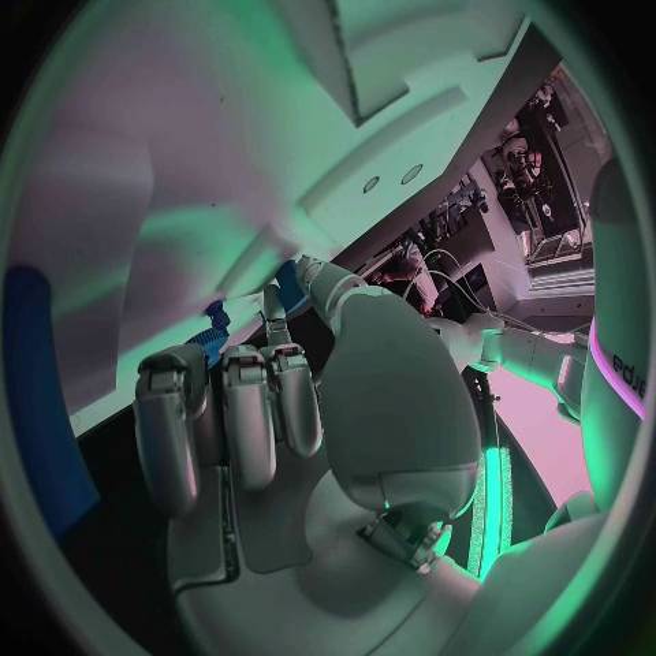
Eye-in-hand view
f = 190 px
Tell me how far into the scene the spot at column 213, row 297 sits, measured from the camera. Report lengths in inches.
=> About 4 in
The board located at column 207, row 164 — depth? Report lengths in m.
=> About 0.04 m
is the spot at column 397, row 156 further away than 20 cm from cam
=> No
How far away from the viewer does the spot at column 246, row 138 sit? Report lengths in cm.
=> About 4 cm
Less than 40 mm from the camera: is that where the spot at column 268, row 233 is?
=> No
